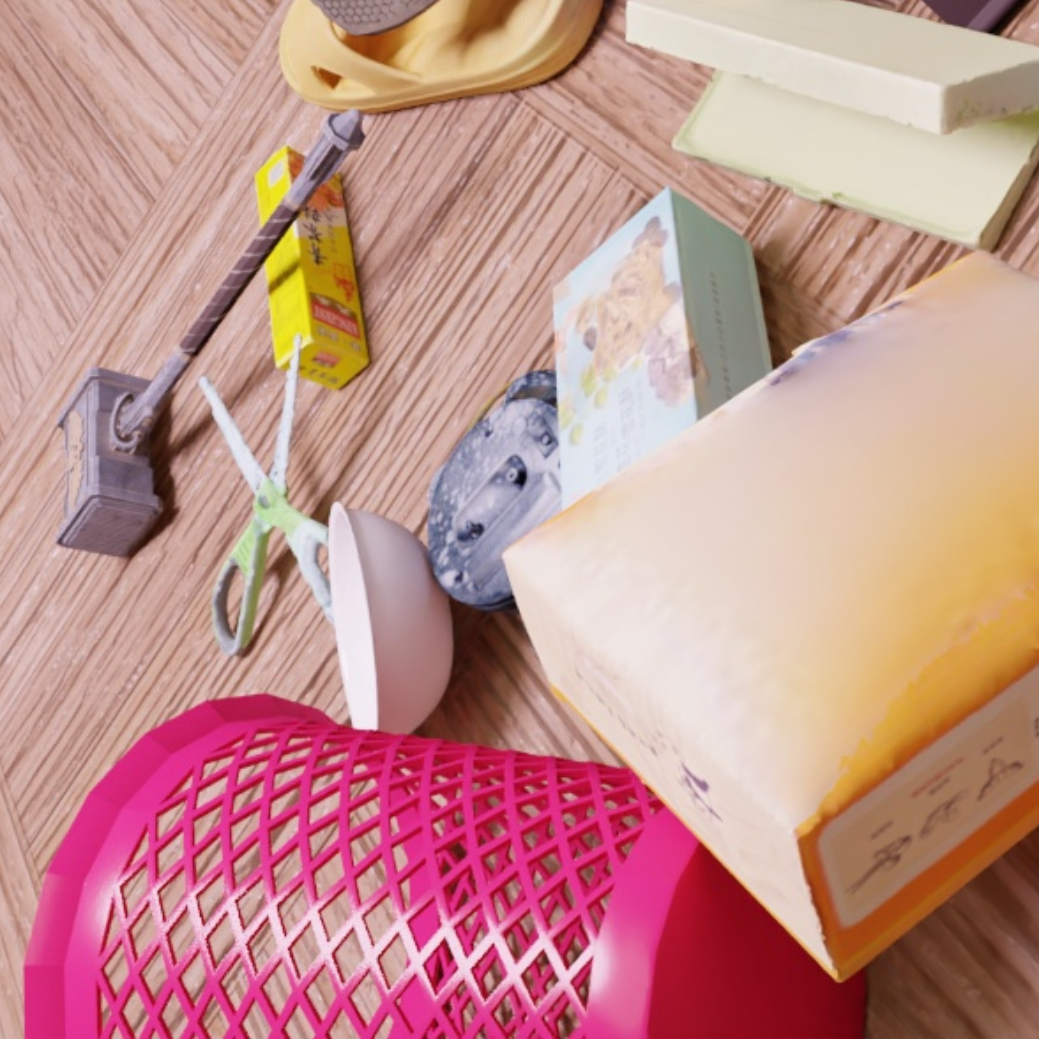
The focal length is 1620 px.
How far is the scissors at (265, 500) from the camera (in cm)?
80.3
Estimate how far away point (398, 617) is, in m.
0.679
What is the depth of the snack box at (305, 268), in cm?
87.5
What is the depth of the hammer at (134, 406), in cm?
86.2
